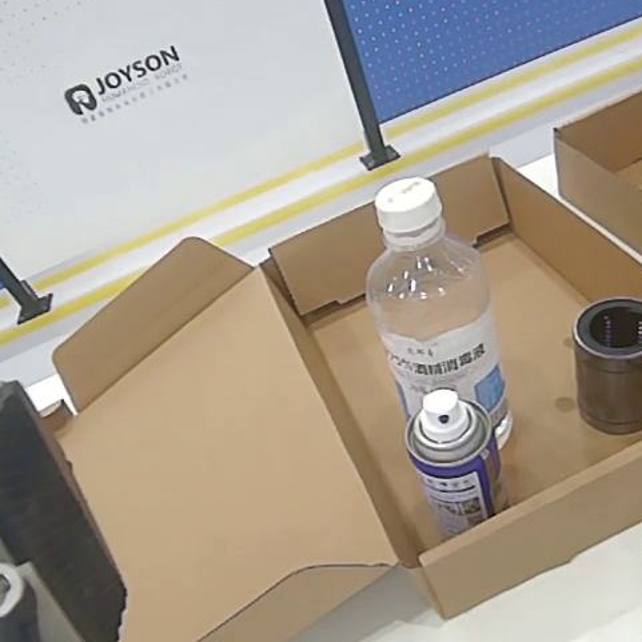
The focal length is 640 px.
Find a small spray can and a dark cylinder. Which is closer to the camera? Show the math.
Small spray can: pixel (454, 450), depth ≈ 30.3 cm
Dark cylinder: pixel (619, 337), depth ≈ 37.7 cm
Depths: 30.3 < 37.7
Closer: small spray can
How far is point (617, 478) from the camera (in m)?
0.315
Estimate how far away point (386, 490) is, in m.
0.409
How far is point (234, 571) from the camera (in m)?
0.345
